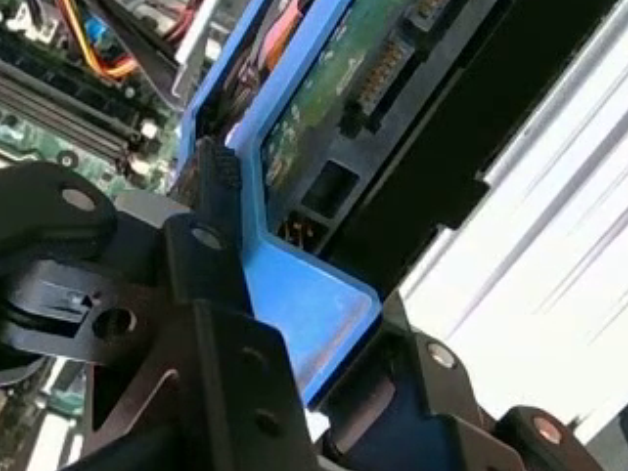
what depth is pixel (627, 419) at
0.972 m
farther from camera: pixel (362, 419) than pixel (580, 372)? Reply YES or NO.
NO
Need the farther of pixel (495, 231) and pixel (194, 241) from the camera.
pixel (495, 231)
What distance is pixel (550, 284) from the camera at?
0.485 m
